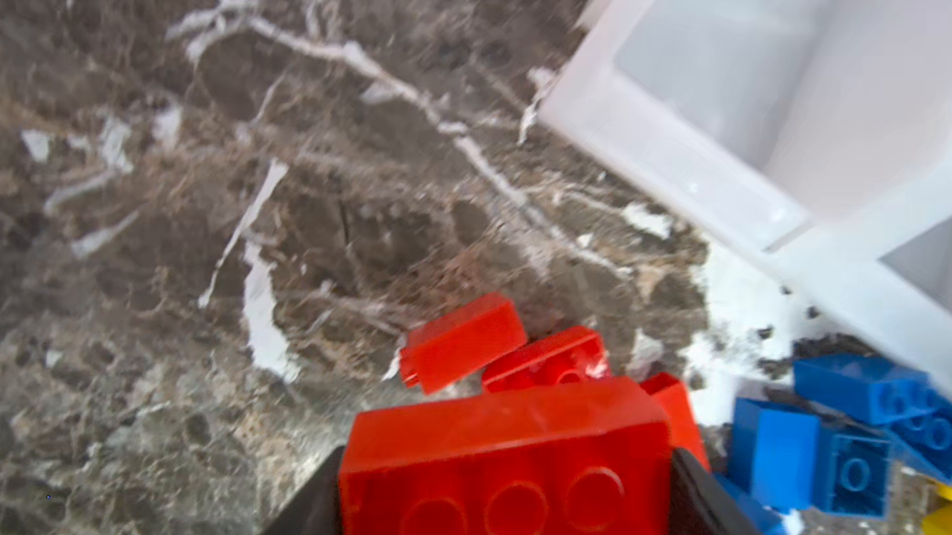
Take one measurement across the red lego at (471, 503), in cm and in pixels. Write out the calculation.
Actual size ≈ 5.8 cm
Edges: (343, 522), (669, 476)
Size in the image = √((669 − 343)² + (522 − 476)²) = 329 px
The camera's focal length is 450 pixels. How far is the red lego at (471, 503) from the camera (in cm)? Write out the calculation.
Distance = focal length × actual size / size in the image = 450 × 5.8 / 329 = 7.9 cm
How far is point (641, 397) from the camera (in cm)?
9.0
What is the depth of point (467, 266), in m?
0.183
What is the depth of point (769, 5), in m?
0.219
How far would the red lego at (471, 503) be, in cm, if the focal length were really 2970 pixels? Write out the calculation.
Distance = focal length × actual size / size in the image = 2970 × 5.8 / 329 = 52.4 cm
